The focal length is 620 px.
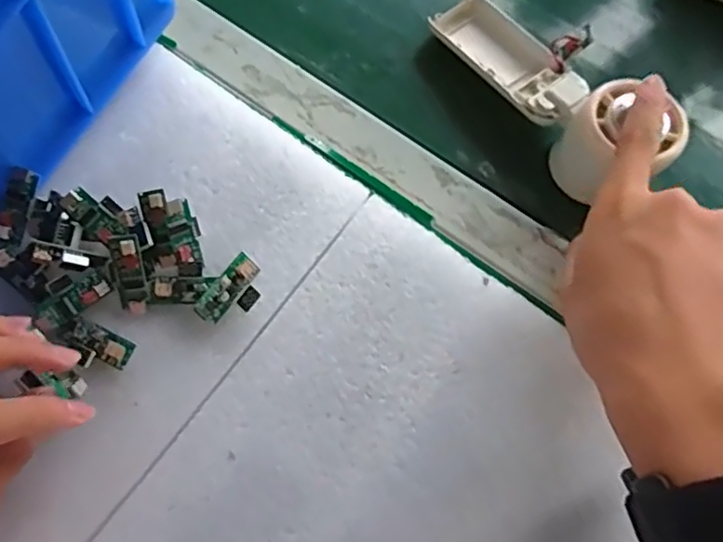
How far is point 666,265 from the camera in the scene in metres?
0.27

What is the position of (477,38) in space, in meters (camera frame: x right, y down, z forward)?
(0.076, -0.156, 0.422)

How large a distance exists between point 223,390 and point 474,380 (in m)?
0.12

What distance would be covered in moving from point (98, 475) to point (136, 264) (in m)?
0.10

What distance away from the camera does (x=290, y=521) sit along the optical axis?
0.28 meters

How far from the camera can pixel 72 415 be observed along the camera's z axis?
245 mm

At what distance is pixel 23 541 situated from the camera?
0.26 meters

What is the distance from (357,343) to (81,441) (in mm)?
141

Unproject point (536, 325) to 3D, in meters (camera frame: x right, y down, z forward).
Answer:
(0.089, 0.028, 0.333)

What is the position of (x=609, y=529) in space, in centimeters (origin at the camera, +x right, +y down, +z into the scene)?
(11.4, 12.0, 30.9)

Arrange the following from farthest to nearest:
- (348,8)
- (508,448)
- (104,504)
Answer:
(348,8) → (508,448) → (104,504)

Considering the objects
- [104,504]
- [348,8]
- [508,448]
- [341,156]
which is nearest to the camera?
[104,504]

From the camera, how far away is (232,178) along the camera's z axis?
33.0 centimetres

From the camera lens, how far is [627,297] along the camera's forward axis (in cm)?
27.3

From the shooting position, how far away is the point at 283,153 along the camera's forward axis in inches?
13.22

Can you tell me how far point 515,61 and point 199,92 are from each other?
21.1 cm

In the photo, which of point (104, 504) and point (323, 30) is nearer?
point (104, 504)

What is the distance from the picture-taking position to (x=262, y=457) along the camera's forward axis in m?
0.29

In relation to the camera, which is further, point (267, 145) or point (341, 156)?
point (341, 156)

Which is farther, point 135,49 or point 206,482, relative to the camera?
point 135,49

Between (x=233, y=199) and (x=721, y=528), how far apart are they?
0.24 metres

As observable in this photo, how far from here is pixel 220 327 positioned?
0.996 ft

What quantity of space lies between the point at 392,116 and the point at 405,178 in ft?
0.15
